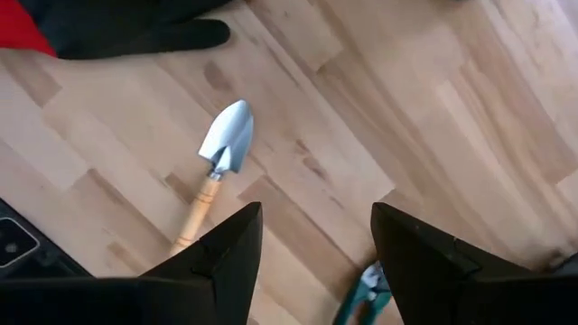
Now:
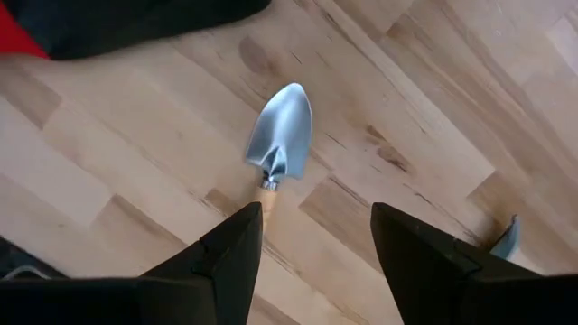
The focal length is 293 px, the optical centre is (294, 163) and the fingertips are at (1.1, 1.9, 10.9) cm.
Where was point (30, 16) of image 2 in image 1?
[48, 25]
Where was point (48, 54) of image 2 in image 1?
[56, 53]
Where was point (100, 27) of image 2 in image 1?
[101, 39]
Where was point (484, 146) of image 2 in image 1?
[387, 168]
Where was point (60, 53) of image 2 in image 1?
[66, 54]
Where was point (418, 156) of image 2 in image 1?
[335, 168]
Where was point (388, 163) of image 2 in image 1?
[311, 171]
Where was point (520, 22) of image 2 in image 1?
[417, 78]
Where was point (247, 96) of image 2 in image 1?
[206, 105]
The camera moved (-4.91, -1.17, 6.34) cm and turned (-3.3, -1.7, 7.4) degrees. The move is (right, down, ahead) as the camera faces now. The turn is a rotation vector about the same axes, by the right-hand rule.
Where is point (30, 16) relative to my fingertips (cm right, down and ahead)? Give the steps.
Same point in image 1: (48, 25)
Lens distortion: small
Without the rotation = (48, 25) rotated by (3.3, 1.7, -7.4) degrees = (40, 40)
Shift in y = 40 - 16 = 24 px
Pixels from centre = 40 - 163 = -123 px
Depth = (focal length × move down - pixels from centre × move ahead) / shift = (293 × (-1.17) - (-123) × 6.34) / 24 = (-342.81 - (-779.82)) / 24 = 437.01 / 24 = 18.2 cm
Right of the camera ≈ -16.6 cm
Down from the camera ≈ -9.2 cm
Offset = (right, down, depth) - fingertips = (-16.6, -9.2, 18.2) - (1.1, 1.9, 10.9) = (-17.7, -11.1, 7.3) cm
Between the fingers? no
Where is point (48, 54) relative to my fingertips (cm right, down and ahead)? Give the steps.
Same point in image 1: (56, 53)
Lens distortion: small
Without the rotation = (56, 53) rotated by (3.3, 1.7, -7.4) degrees = (52, 68)
Shift in y = 68 - 54 = 14 px
Pixels from centre = 68 - 163 = -95 px
Depth = (focal length × move down - pixels from centre × move ahead) / shift = (293 × (-1.17) - (-95) × 6.34) / 14 = (-342.81 - (-602.3)) / 14 = 259.49 / 14 = 18.5 cm
Right of the camera ≈ -15.8 cm
Down from the camera ≈ -7.0 cm
Offset = (right, down, depth) - fingertips = (-15.8, -7.0, 18.5) - (1.1, 1.9, 10.9) = (-16.9, -8.9, 7.6) cm
Between the fingers? no
